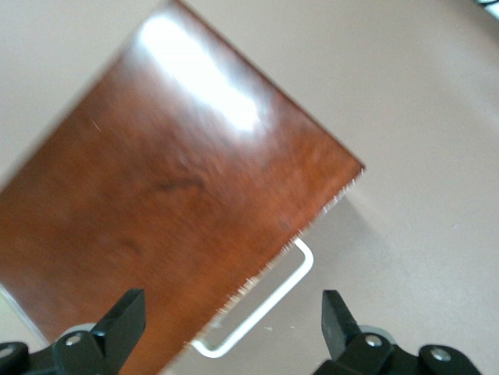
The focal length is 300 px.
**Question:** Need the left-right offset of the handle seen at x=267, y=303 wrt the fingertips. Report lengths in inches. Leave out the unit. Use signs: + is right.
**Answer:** 1.4

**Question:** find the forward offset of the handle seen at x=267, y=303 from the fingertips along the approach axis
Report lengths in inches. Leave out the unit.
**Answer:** 11.8

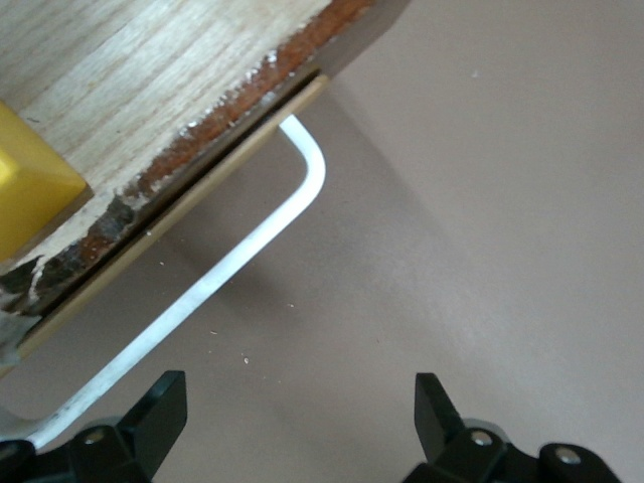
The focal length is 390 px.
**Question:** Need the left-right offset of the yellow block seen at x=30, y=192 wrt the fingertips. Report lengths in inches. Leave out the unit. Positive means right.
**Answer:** -3.9

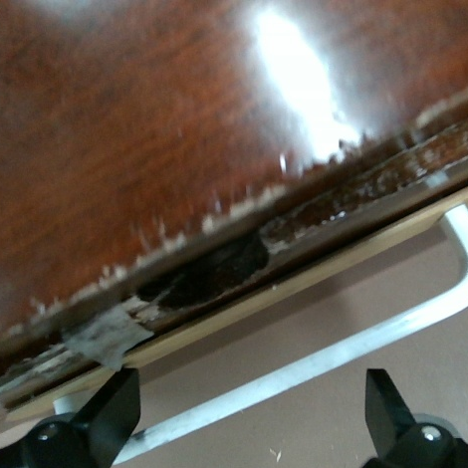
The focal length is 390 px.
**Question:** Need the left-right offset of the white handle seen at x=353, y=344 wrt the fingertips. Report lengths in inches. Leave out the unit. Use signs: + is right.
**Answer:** 1.4

